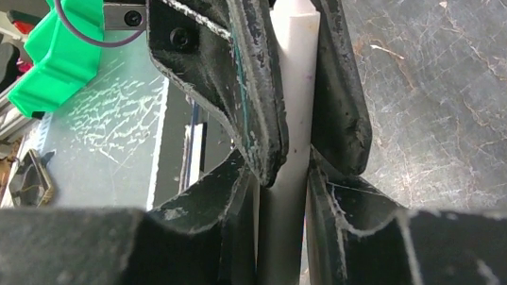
**Question:** Is the white-barrelled pen seen at (x=293, y=15) at a distance of less than 4 inches from the tips of the gripper fingers? Reply YES or NO.
**Answer:** YES

